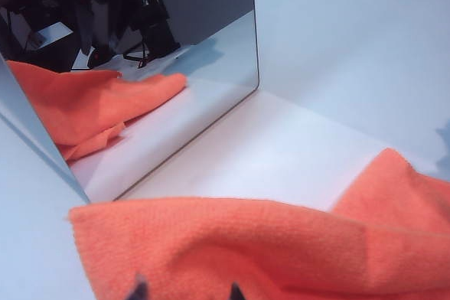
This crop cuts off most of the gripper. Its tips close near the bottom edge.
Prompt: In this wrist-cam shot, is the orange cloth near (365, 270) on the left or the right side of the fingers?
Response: right

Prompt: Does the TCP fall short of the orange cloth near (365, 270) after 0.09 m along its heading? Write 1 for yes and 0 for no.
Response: 0

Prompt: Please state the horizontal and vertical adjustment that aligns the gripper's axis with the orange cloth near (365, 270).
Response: 0.080 m to the right / 0.054 m down

